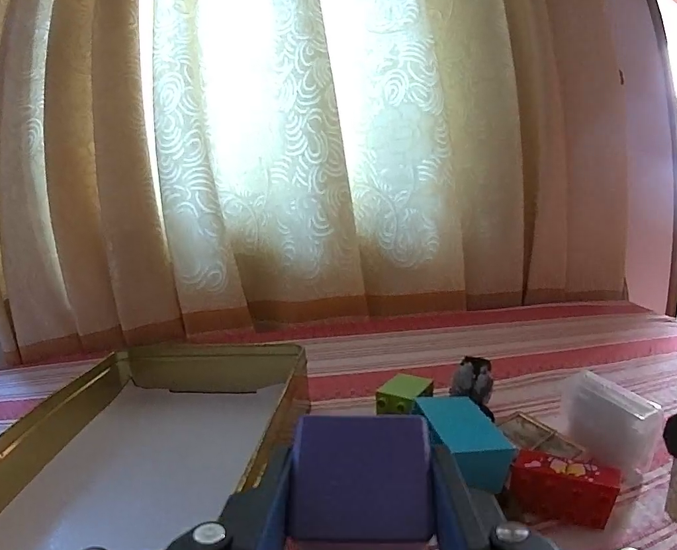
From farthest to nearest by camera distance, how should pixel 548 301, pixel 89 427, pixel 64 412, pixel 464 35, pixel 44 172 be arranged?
pixel 548 301 > pixel 464 35 > pixel 44 172 > pixel 89 427 > pixel 64 412

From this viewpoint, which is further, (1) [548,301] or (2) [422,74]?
(1) [548,301]

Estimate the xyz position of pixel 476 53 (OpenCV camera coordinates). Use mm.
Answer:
(196, -345, 519)

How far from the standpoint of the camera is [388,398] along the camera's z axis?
0.279 meters

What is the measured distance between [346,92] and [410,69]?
9.2cm

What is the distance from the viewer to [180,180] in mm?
466

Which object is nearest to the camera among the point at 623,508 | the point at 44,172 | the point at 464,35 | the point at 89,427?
the point at 623,508

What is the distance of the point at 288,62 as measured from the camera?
467 mm

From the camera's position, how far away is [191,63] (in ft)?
1.472

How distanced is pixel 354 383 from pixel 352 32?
464 mm

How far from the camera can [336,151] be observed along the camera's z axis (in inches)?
19.70

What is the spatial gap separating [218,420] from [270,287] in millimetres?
268

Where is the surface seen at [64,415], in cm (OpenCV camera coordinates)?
(-22.9, 10.2, 26.2)

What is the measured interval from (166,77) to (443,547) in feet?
1.752

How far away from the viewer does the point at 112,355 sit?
33.9 centimetres

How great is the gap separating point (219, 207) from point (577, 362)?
46.1 centimetres

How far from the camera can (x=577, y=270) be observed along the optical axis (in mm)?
611

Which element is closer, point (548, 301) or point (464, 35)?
point (464, 35)

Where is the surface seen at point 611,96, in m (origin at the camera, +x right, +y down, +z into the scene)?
(0.457, -0.340, 0.538)

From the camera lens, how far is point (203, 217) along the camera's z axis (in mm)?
484

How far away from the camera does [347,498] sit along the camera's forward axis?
9.1 centimetres

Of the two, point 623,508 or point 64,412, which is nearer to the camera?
point 623,508

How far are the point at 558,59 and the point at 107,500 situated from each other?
76.9 cm
